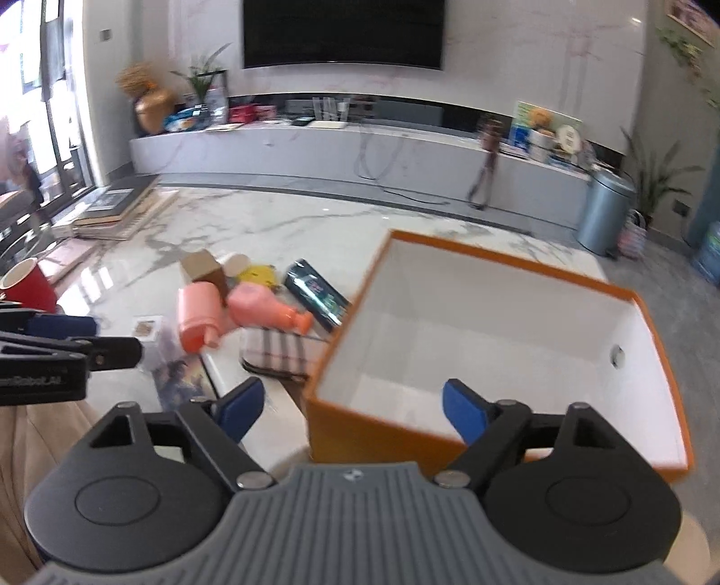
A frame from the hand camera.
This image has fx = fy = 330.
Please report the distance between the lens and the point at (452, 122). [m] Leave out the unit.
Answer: 1.70
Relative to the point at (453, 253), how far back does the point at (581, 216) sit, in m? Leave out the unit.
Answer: 1.13
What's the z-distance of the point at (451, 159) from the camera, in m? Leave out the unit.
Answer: 1.59
